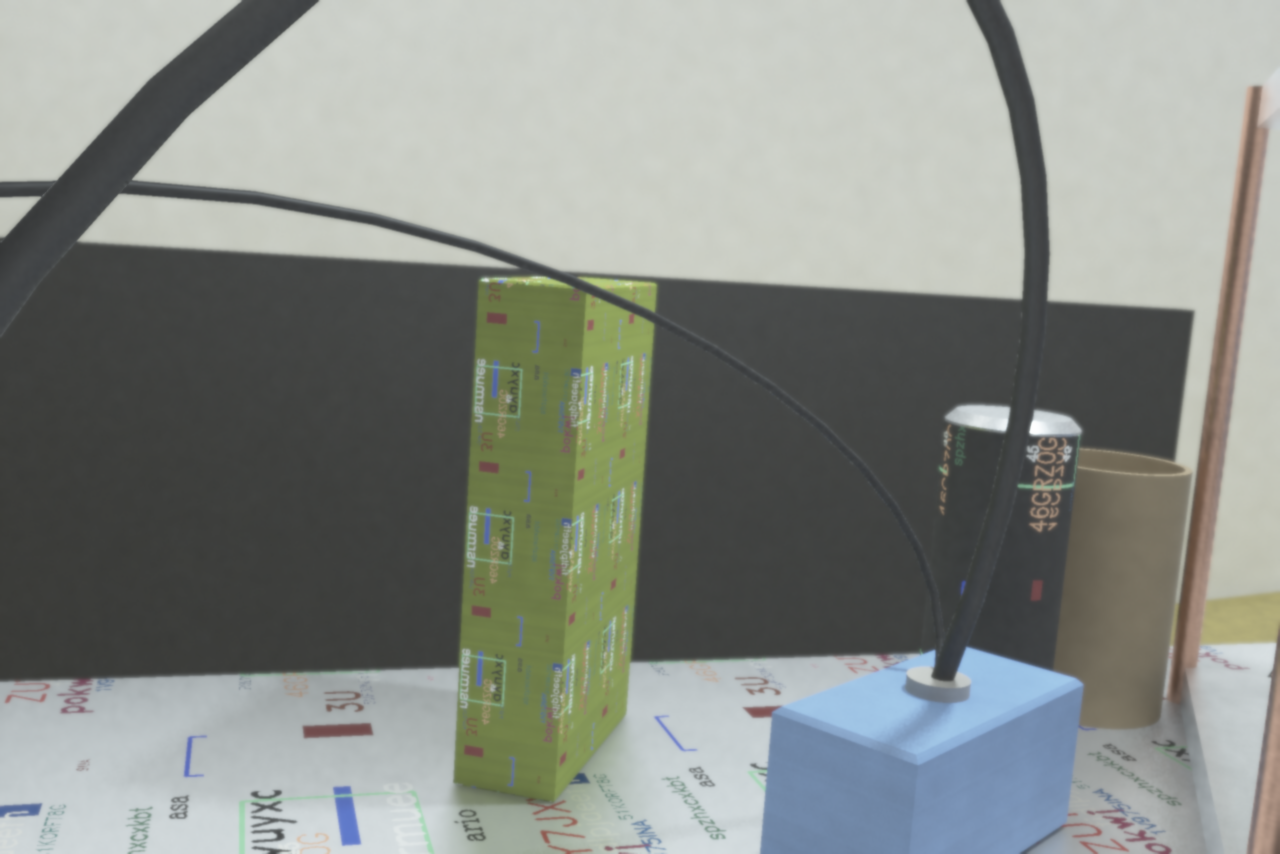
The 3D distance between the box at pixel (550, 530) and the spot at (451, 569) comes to 51.7 cm.
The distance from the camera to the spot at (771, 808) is 40.3 cm.
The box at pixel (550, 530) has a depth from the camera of 43.4 cm.
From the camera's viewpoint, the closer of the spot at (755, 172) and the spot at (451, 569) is the spot at (451, 569).
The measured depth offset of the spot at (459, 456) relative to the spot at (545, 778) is 47.8 cm.
